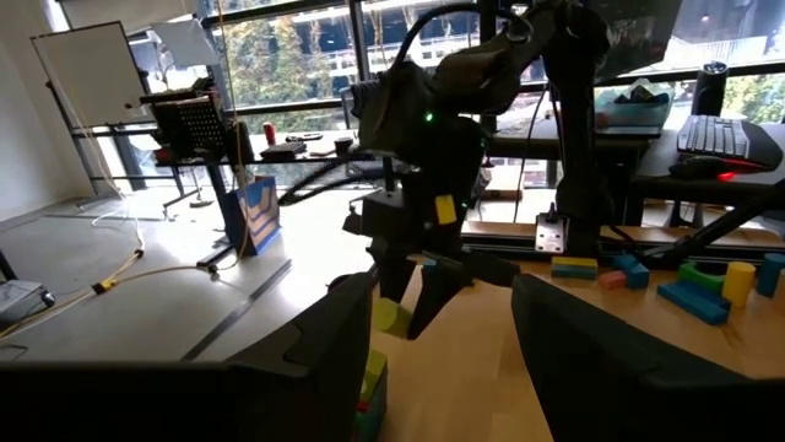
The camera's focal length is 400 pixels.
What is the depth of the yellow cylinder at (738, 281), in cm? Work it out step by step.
Real size ≈ 6.5 cm
Endpoints: (733, 306), (743, 263)
Size in the image = √((743 - 733)² + (306 - 263)²) = 44 px
Distance = focal length × real size / size in the image = 400 × 6.5 / 44 = 59.1 cm
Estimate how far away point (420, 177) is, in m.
0.340
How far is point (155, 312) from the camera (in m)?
2.361
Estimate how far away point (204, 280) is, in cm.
265.3
